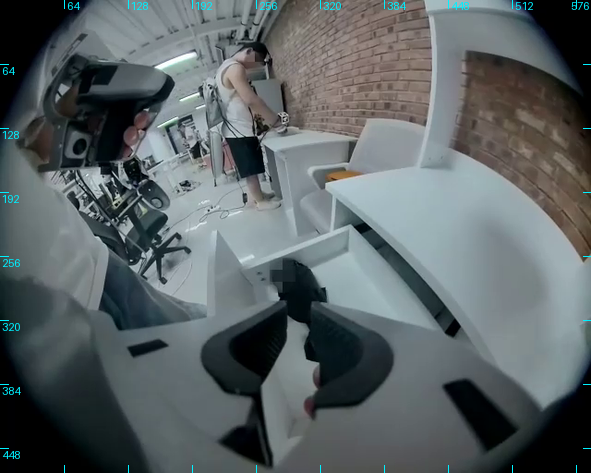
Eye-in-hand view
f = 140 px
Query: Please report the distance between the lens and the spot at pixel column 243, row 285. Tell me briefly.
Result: It's roughly 276 mm from the lens.
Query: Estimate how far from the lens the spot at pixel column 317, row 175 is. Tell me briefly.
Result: Depth: 872 mm.
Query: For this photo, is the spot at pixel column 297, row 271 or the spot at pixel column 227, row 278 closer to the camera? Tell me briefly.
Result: The closer one is the spot at pixel column 227, row 278.
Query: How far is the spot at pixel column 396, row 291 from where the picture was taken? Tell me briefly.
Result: Roughly 257 mm.
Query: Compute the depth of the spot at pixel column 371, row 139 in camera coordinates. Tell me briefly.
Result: The camera is 683 mm from the spot at pixel column 371, row 139.
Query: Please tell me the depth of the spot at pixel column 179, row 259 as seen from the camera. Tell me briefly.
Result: 1235 mm, roughly.
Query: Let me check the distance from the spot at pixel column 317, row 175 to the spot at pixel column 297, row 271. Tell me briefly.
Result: 757 mm or so.
